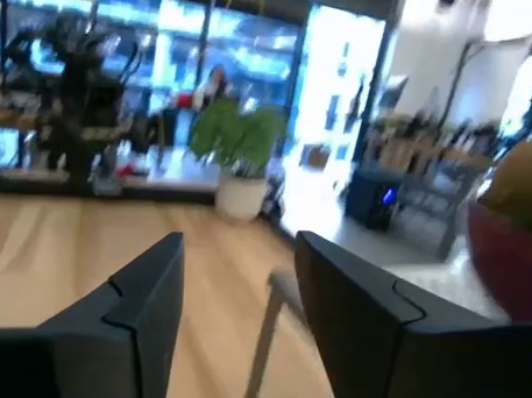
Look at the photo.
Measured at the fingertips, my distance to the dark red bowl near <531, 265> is 169 mm.
